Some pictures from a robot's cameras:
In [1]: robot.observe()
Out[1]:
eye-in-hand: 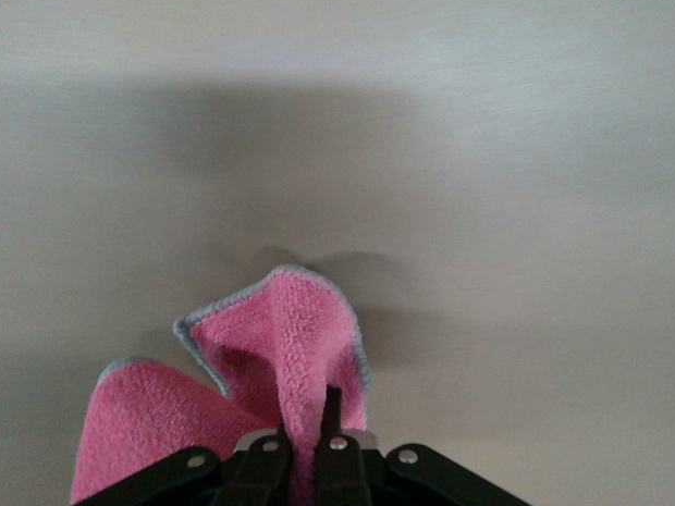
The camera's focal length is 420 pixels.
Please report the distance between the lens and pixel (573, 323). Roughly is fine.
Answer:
Maybe 7 inches.
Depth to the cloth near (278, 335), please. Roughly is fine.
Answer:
The depth is 6 inches.
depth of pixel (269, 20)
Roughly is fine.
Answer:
It's roughly 6 inches from the lens.
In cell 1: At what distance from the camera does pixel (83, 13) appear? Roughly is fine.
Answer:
Its depth is about 6 inches.
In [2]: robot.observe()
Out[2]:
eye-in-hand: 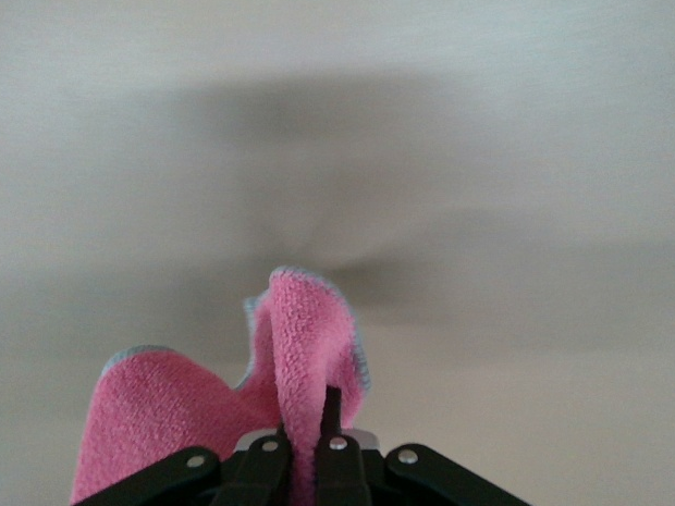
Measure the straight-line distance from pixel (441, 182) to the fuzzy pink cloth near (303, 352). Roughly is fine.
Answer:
Approximately 5 inches.
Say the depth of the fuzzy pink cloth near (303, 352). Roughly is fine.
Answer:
It's roughly 6 inches from the lens.
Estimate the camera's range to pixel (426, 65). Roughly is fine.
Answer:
The camera is 8 inches from pixel (426, 65).
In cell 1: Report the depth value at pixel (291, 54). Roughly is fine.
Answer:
6 inches, roughly.
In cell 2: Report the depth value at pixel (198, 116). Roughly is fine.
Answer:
Roughly 9 inches.
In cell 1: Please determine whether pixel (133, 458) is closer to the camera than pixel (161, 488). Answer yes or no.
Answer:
no
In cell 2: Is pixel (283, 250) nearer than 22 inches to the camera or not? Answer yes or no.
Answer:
yes
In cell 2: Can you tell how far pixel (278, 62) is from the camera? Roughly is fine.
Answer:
Its depth is about 9 inches.
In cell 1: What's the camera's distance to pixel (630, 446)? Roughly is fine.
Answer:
I'd estimate 8 inches.
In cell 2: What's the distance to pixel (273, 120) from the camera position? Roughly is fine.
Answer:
It's 9 inches away.
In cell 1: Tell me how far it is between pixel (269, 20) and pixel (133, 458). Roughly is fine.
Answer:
Somewhere around 6 inches.
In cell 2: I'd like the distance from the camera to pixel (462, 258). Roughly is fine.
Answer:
Roughly 10 inches from the viewpoint.
